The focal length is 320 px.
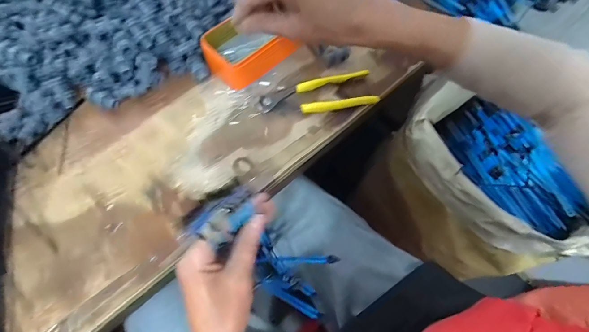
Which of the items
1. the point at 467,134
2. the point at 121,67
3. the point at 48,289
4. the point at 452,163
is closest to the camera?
the point at 48,289

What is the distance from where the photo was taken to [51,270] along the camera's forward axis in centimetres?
34.1

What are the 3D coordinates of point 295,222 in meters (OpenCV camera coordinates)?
(0.001, 0.079, 0.450)

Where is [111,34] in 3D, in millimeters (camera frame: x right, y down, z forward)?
(-232, -167, 404)

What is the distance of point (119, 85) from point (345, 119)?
302 mm

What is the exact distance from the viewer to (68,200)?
0.376 meters

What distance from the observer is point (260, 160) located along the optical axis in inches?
16.07

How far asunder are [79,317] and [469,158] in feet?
2.167

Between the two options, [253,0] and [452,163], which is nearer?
[253,0]

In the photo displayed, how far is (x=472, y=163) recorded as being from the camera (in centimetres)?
62.3

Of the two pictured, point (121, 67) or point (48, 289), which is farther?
point (121, 67)

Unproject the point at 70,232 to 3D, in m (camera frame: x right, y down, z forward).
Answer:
(-0.253, 0.075, 0.361)

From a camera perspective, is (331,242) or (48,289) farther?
(331,242)

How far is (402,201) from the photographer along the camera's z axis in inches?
24.12

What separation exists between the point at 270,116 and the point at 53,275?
30.5 cm

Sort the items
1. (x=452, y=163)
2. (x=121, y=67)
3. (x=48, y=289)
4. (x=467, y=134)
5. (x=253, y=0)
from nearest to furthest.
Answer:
(x=253, y=0), (x=48, y=289), (x=121, y=67), (x=452, y=163), (x=467, y=134)

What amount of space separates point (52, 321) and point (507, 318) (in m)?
0.409

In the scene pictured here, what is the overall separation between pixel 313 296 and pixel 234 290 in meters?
0.234

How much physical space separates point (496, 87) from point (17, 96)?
55.6 centimetres

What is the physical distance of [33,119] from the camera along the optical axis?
15.51 inches

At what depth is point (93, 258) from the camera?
0.351 m

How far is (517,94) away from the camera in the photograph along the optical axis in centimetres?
32.9

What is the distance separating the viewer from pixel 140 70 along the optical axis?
0.413m
